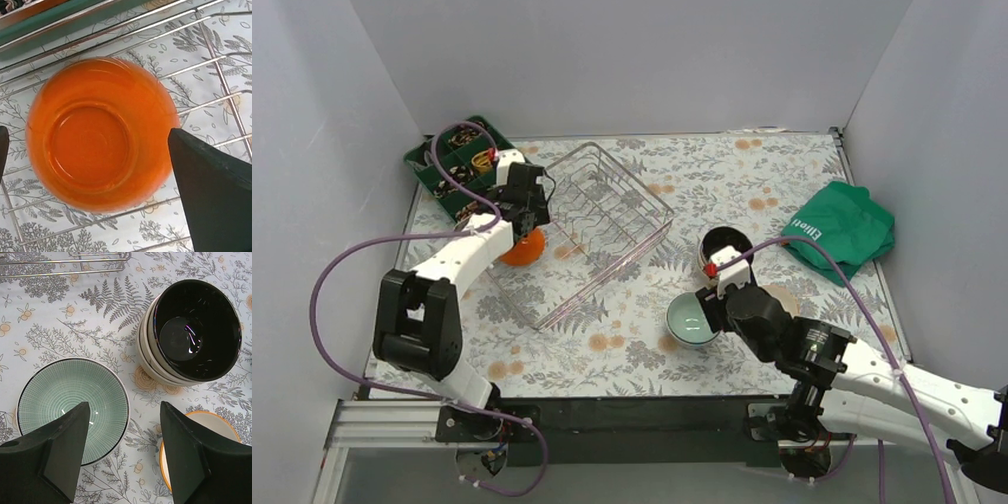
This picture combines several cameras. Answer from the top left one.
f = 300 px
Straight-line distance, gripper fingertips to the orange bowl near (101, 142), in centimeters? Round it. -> 3 cm in a straight line.
